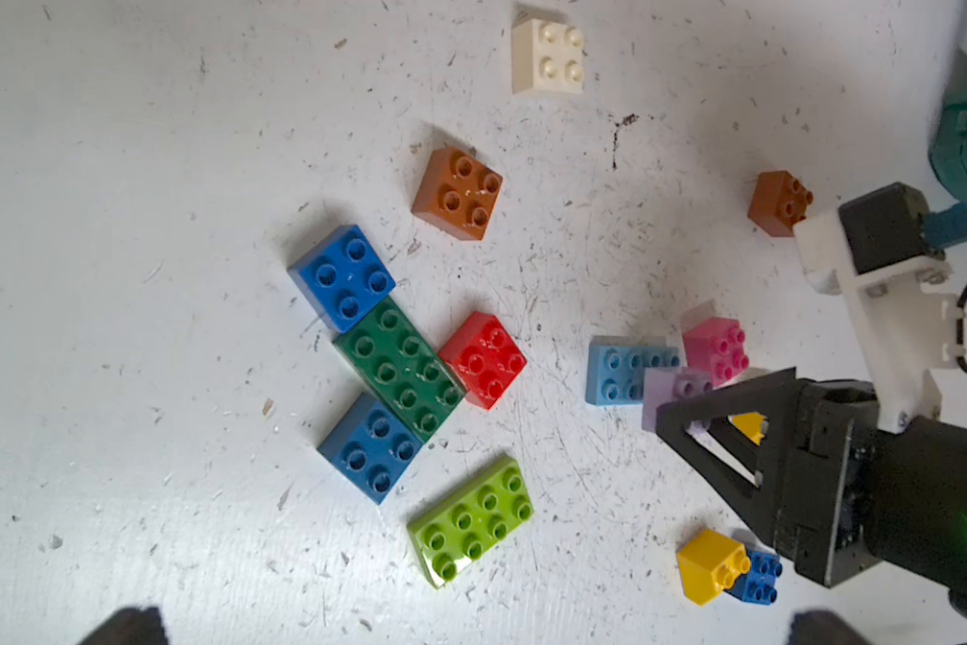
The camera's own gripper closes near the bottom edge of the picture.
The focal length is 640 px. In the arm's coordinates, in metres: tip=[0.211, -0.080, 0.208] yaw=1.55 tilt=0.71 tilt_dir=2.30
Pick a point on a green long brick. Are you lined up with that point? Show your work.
Green long brick: pixel (402, 369)
Where the gripper would land if lowered straight down: (219, 410)
Error right in the image ≈ 0.077 m
Error up in the image ≈ 0.011 m
Image right, in the arm's axes = (cos(yaw), sin(yaw)) = (cos(1.55), sin(1.55)) = (0.021, 1.000)
Image up, in the arm's axes = (-sin(yaw), cos(yaw)) = (-1.000, 0.021)
Move = error right × image right + error up × image up = 0.077 × (0.021, 1.000) + 0.011 × (-1.000, 0.021) = (-0.009, 0.077) m
New position = tip + move = (0.211, -0.080) + (-0.009, 0.077) = (0.202, -0.003) m
Distance to move = √((-0.009)² + 0.077²) = 0.078 m
Lined up (within 0.02 m)? 0.078 ≥ 0.02, so no
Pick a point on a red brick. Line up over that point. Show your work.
Red brick: pixel (483, 360)
Where the gripper would land if lowered straight down: (219, 410)
Error right in the image ≈ 0.115 m
Error up in the image ≈ 0.012 m
Image right, in the arm's axes = (cos(yaw), sin(yaw)) = (cos(1.55), sin(1.55)) = (0.021, 1.000)
Image up, in the arm's axes = (-sin(yaw), cos(yaw)) = (-1.000, 0.021)
Move = error right × image right + error up × image up = 0.115 × (0.021, 1.000) + 0.012 × (-1.000, 0.021) = (-0.010, 0.115) m
New position = tip + move = (0.211, -0.080) + (-0.010, 0.115) = (0.201, 0.035) m
Distance to move = √((-0.010)² + 0.115²) = 0.115 m
Lined up already (within 0.02 m)? 0.115 ≥ 0.02, so no
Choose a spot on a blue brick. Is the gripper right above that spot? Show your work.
Blue brick: pixel (346, 274)
Where the gripper would land if lowered straight down: (219, 410)
Error right in the image ≈ 0.047 m
Error up in the image ≈ 0.051 m
Image right, in the arm's axes = (cos(yaw), sin(yaw)) = (cos(1.55), sin(1.55)) = (0.021, 1.000)
Image up, in the arm's axes = (-sin(yaw), cos(yaw)) = (-1.000, 0.021)
Move = error right × image right + error up × image up = 0.047 × (0.021, 1.000) + 0.051 × (-1.000, 0.021) = (-0.050, 0.048) m
New position = tip + move = (0.211, -0.080) + (-0.050, 0.048) = (0.161, -0.032) m
Distance to move = √((-0.050)² + 0.048²) = 0.069 m
Lined up (within 0.02 m)? 0.069 ≥ 0.02, so no
